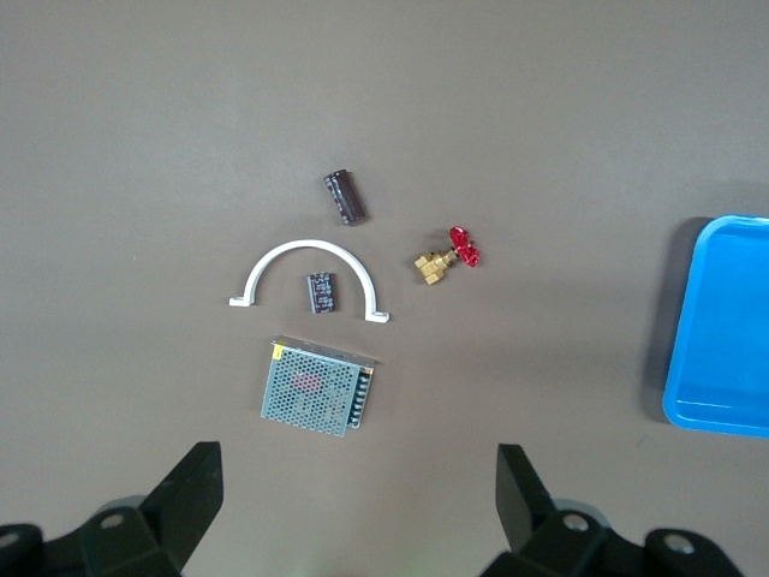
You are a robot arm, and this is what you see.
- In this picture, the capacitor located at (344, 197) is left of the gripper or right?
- I'd say left.
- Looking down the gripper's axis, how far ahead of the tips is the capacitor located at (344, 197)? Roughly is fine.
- The capacitor located at (344, 197): 40 cm.
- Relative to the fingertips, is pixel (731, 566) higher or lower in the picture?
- In the picture, pixel (731, 566) appears lower than the fingertips.
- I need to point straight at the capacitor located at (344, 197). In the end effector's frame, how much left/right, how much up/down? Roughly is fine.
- It's 4 cm left and 14 cm up in the gripper's frame.
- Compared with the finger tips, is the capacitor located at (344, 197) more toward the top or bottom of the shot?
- The capacitor located at (344, 197) is closer to the top edge than the finger tips.
